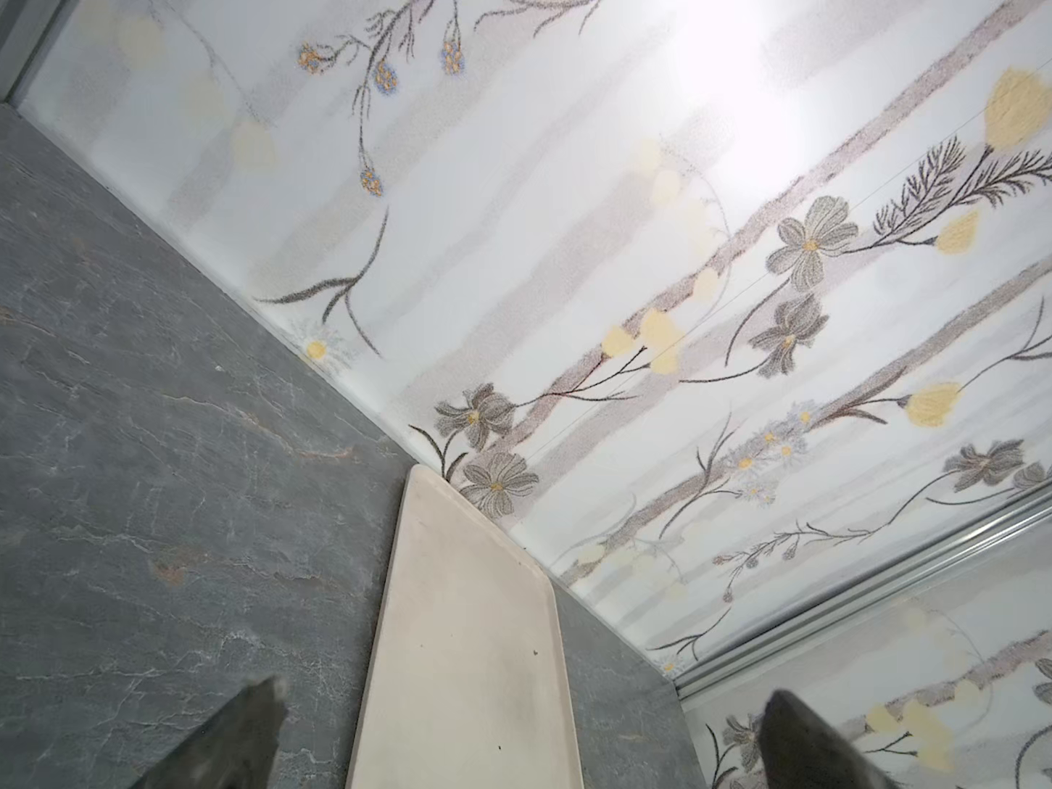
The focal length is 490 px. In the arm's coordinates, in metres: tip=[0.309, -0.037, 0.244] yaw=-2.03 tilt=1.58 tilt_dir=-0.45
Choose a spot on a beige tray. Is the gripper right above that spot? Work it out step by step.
Beige tray: at (466, 787)
Going straight down, the gripper lands: below the image
Offset right in the image ≈ 0.220 m
Offset up in the image ≈ 0.162 m
Image right, in the arm's axes = (cos(yaw), sin(yaw)) = (cos(-2.03), sin(-2.03)) = (-0.443, -0.896)
Image up, in the arm's axes = (-sin(yaw), cos(yaw)) = (0.896, -0.443)
Move = offset right * image right + offset up * image up = 0.220 * (-0.443, -0.896) + 0.162 * (0.896, -0.443) = (0.048, -0.269) m
New position = tip + move = (0.309, -0.037) + (0.048, -0.269) = (0.357, -0.306) m
Distance to move = sqrt(0.048^2 + (-0.269)^2) = 0.273 m
Lined up (within 0.02 m)? 0.273 >= 0.02, so no
